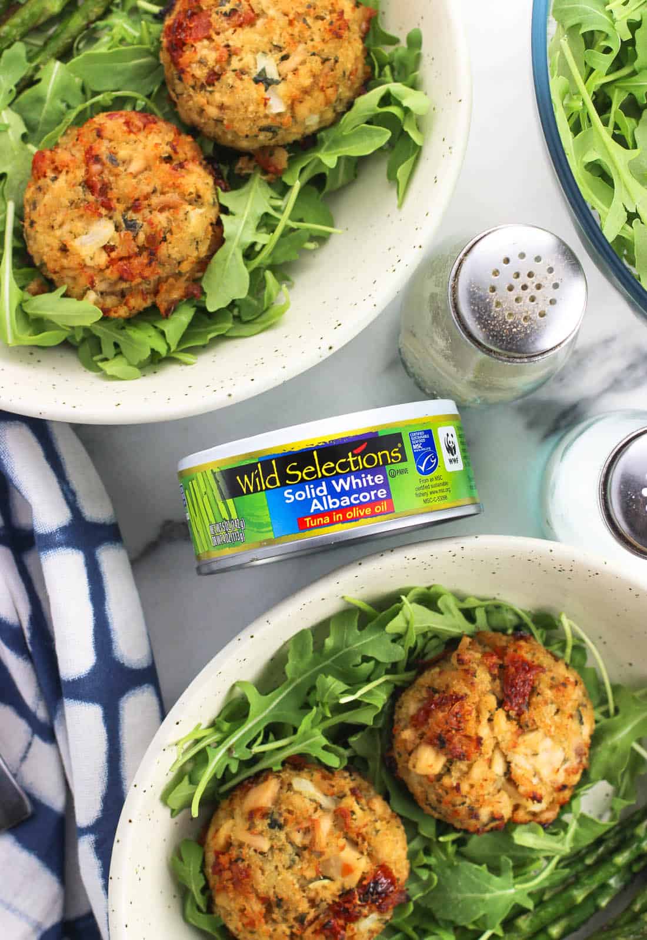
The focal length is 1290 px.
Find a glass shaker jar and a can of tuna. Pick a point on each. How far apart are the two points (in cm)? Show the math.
Glass shaker jar: at (492, 315), depth ≈ 36.9 cm
Can of tuna: at (327, 485), depth ≈ 36.1 cm
Difference in the image plane ≈ 6.8 cm
Depth difference = 36.9 - 36.1 = 0.8 cm
Straight-line distance = sqrt(difference in the image plane^2 + depth difference^2) = sqrt(6.8^2 + 0.8^2) = 6.8 cm
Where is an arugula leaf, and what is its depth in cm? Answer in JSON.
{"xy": [298, 687], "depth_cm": 38.1}
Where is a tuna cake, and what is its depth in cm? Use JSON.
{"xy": [122, 212], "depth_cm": 36.9}
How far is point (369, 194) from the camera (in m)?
0.394
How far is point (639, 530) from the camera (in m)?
0.386
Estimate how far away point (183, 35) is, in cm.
36.7
